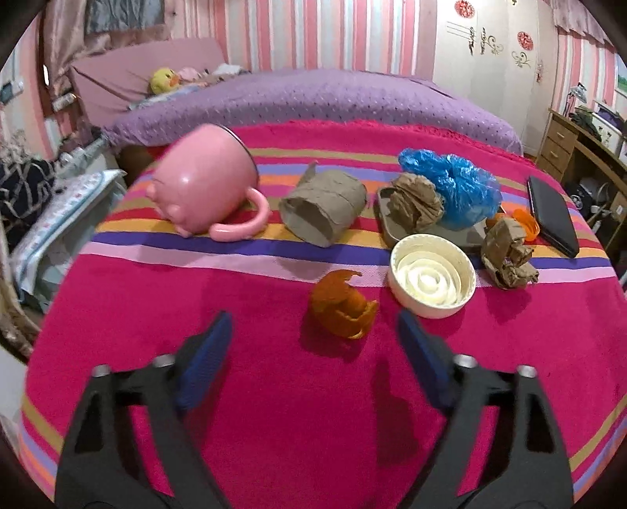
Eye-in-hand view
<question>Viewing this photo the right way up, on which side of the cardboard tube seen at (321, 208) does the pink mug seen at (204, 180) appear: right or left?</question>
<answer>left</answer>
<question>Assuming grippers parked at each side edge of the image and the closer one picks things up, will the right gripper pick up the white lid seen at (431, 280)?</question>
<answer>yes</answer>
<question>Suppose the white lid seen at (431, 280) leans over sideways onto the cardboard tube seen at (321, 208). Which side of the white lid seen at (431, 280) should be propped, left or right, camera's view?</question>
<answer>left</answer>
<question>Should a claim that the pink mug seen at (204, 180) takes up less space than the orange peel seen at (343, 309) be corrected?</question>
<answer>yes</answer>
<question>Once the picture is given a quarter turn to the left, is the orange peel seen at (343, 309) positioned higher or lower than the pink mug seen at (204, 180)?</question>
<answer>higher</answer>
